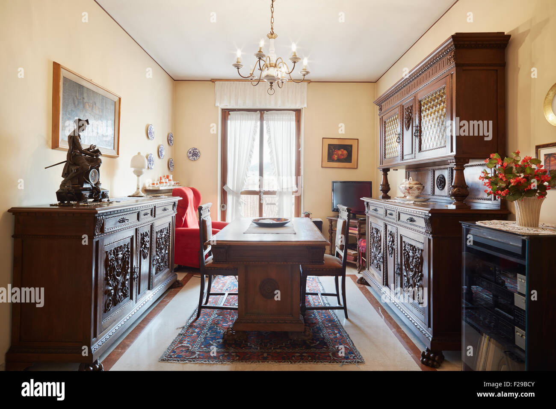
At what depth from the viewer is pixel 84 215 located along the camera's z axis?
2029 mm

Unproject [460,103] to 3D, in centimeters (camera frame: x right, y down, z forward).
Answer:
(143, -79, 231)

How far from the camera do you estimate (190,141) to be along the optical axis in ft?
18.2

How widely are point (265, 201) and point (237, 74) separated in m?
2.34

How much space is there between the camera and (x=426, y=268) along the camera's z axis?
233 centimetres

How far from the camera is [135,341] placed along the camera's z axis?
245 centimetres

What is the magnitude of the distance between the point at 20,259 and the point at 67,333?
0.61 meters

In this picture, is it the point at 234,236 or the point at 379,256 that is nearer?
the point at 234,236

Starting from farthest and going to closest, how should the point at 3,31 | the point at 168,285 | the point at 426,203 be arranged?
the point at 168,285 → the point at 426,203 → the point at 3,31

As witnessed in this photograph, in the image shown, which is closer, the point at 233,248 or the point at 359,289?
the point at 233,248

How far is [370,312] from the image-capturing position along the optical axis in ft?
10.1

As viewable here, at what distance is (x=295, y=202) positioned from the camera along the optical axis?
570 centimetres

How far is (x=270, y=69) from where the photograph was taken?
2611 mm

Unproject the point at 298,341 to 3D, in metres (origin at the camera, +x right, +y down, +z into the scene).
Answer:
(0.17, 1.14, 2.46)

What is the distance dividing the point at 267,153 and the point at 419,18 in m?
3.17

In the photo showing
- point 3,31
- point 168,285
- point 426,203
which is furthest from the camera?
point 168,285

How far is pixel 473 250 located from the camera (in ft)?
6.27

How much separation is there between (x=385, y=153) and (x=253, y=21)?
233 cm

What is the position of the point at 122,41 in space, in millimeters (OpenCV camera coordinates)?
(-1926, -2027, 3678)

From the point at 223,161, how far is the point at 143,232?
9.98 ft

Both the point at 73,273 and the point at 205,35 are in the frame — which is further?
the point at 205,35

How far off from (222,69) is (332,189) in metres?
2.81

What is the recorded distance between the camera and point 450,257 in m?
2.25
